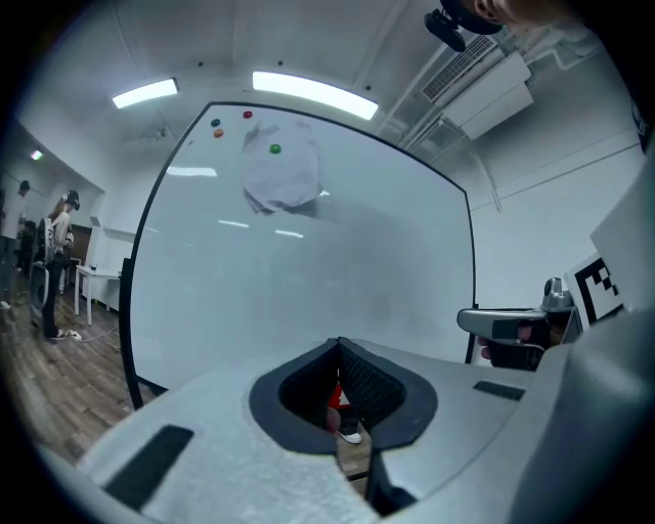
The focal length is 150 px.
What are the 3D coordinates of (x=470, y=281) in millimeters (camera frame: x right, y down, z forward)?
(596, 86, 531)

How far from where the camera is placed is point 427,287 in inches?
17.67

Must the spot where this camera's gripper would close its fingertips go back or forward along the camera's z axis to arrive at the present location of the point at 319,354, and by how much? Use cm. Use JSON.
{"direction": "back", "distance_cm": 2.7}

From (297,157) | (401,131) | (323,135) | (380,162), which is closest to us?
(297,157)

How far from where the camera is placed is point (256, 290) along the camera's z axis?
31.7 centimetres

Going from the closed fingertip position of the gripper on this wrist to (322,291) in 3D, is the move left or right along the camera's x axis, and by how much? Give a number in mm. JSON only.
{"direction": "left", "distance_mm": 28}

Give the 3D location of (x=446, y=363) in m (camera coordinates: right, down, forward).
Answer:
(0.440, 0.390, 0.446)

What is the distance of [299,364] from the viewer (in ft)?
0.23

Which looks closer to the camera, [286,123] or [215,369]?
[215,369]

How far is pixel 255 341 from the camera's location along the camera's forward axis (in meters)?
0.30

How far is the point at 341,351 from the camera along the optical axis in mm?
97

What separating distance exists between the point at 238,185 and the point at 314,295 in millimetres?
328

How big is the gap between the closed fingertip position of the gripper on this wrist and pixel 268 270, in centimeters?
26.6

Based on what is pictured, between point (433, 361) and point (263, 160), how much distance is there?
0.82m

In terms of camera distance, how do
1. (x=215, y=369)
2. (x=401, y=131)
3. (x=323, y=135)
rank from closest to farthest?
(x=215, y=369), (x=323, y=135), (x=401, y=131)

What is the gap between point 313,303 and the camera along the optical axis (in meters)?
0.35

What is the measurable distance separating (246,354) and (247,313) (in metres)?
0.10

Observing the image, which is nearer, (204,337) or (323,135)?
(204,337)

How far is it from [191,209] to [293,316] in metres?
0.36

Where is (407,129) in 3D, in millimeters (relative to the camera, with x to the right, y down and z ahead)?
(959, -1667, 1473)

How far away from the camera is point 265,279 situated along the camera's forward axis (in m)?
0.33

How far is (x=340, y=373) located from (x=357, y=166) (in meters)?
0.51

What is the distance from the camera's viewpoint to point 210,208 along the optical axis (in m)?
0.30

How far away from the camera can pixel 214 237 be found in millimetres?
301

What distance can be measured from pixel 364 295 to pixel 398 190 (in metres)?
0.36

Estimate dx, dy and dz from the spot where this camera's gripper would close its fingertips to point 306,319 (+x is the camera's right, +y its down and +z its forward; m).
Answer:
(-0.065, 0.079, 0.229)
